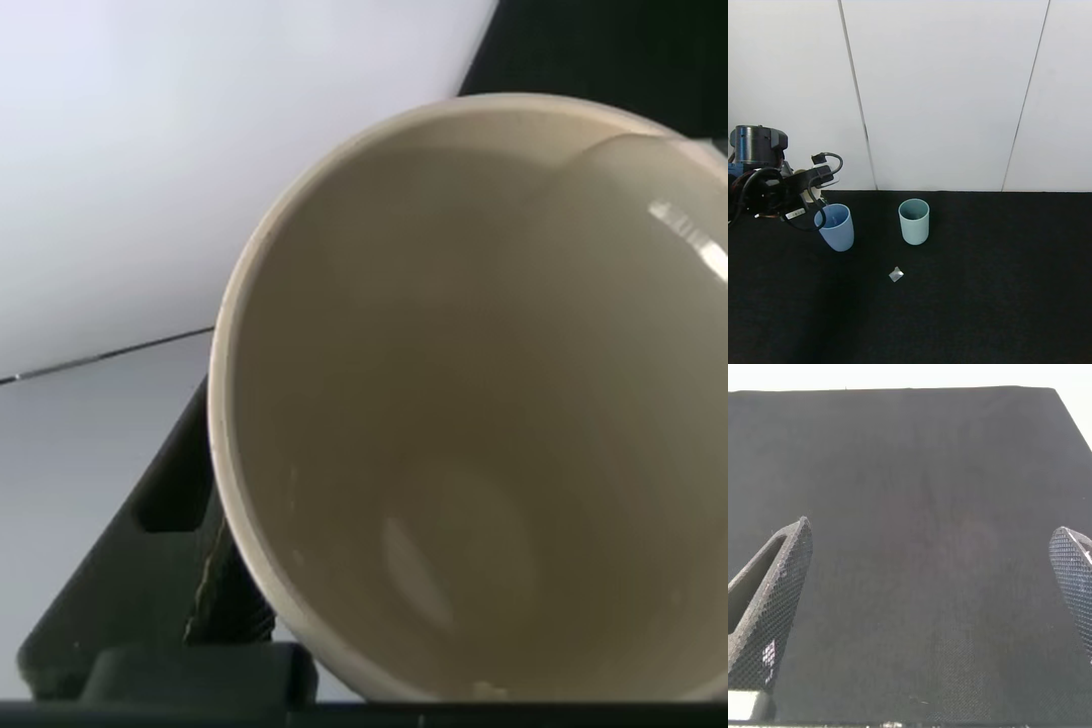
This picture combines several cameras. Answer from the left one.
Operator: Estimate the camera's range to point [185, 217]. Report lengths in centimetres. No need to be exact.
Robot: 35
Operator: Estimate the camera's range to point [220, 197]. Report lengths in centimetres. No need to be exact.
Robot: 34
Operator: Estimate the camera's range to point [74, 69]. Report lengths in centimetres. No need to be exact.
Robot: 25
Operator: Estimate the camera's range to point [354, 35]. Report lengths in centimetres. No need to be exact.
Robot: 29
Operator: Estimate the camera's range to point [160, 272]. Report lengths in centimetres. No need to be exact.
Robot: 37
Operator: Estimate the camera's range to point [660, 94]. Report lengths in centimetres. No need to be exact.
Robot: 24
